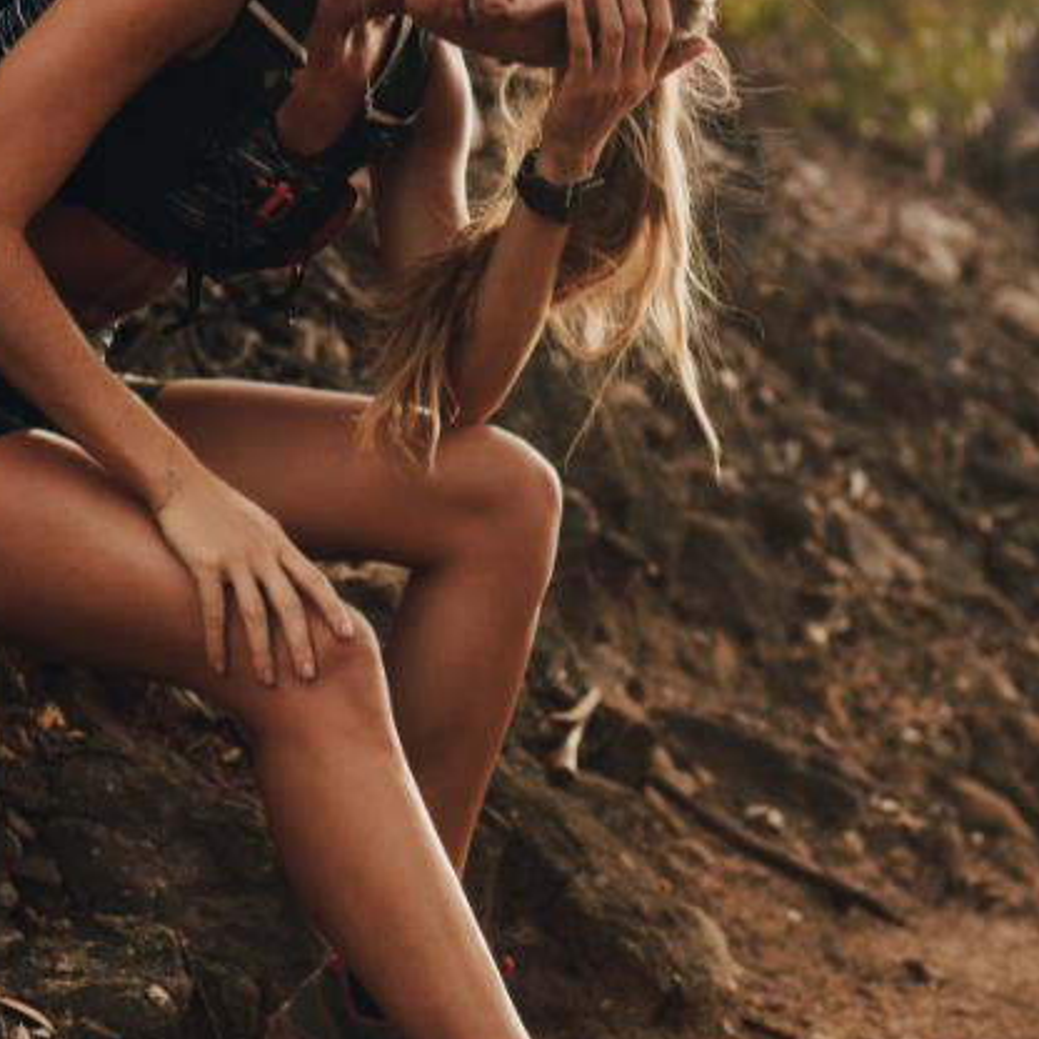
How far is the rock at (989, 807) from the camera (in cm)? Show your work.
Edges: (948, 790), (1034, 834)
Physical size ≈ 23.6 cm
Size in the image = √((1034 - 948)² + (834 - 790)²) = 97 px
Focal length ≈ 1650 px
Depth = focal length × physical size / size in the image = 1650 × 23.6 / 97 = 401.4 cm
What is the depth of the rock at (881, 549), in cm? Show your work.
Edges: (830, 505), (920, 583)
Physical size ≈ 34.9 cm
Size in the image = √((920 - 830)² + (583 - 505)²) = 119 px
Depth = focal length × physical size / size in the image = 1650 × 34.9 / 119 = 483.9 cm
